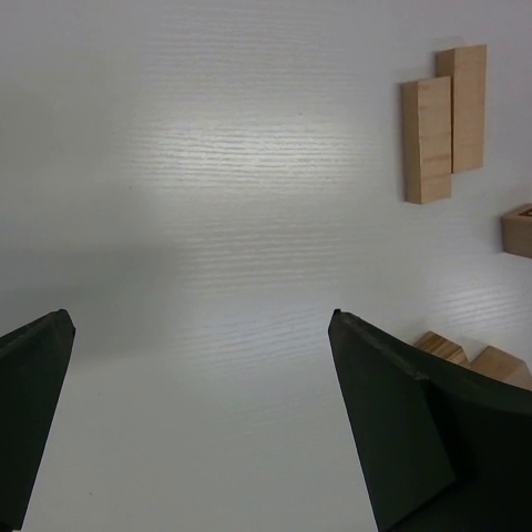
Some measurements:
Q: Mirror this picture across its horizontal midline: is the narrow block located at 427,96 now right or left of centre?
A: right
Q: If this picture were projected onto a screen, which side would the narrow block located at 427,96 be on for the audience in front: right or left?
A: right
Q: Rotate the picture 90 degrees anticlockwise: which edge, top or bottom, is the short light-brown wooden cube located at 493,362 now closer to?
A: top
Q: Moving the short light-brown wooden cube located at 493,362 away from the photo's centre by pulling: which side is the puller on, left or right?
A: right
